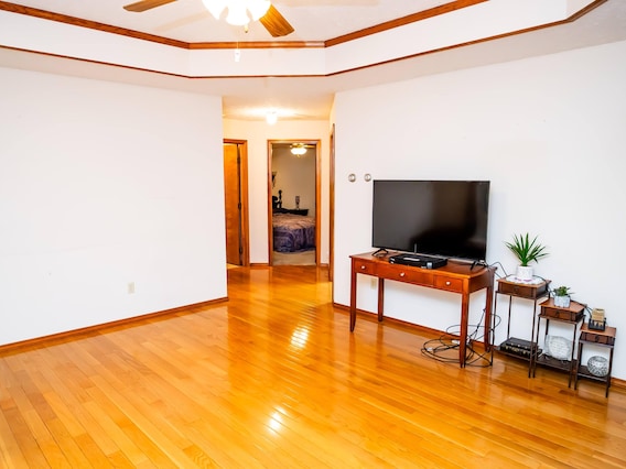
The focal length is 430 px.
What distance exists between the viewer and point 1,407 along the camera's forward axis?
270 centimetres

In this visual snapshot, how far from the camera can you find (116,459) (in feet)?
7.28

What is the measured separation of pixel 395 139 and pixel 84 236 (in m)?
3.17

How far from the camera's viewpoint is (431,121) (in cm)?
400

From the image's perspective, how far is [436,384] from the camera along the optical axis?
3114mm

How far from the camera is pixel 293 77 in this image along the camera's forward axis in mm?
4031

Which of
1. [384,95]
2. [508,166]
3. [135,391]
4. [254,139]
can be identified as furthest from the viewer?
[254,139]

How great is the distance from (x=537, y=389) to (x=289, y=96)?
3.77 metres

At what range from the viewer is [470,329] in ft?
12.8

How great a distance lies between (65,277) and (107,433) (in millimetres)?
1999

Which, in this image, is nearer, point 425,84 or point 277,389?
point 277,389

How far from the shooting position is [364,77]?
4034 mm

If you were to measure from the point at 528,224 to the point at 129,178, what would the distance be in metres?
3.71

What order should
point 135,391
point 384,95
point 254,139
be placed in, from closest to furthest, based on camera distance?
point 135,391, point 384,95, point 254,139

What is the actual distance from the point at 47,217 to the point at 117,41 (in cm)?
167

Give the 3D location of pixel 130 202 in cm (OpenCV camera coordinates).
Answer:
(-187, -33, 431)

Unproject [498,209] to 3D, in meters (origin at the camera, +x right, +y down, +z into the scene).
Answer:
(1.56, -0.21, 3.65)

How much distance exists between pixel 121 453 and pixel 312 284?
398 cm

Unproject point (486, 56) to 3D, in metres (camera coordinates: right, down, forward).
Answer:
(1.35, -1.38, 3.36)

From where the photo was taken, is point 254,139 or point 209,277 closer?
point 209,277

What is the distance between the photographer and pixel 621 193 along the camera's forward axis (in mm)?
3063

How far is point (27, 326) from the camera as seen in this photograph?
3.73 metres

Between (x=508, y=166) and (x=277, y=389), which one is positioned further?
(x=508, y=166)
